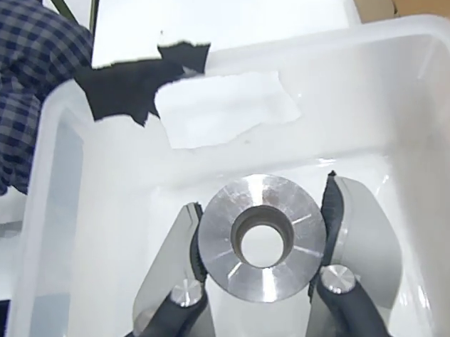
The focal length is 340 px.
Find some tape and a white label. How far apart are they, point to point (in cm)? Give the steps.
Tape: at (125, 88), depth ≈ 16.5 cm
White label: at (226, 108), depth ≈ 18.3 cm
Offset in the image plane ≈ 4.7 cm
Depth offset = 18.3 - 16.5 = 1.8 cm
Distance = √(offset in the image plane² + depth offset²) = √(4.7² + 1.8²) = 5.0 cm
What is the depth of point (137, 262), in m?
0.228
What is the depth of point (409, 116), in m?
0.194
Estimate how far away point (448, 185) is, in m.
0.160
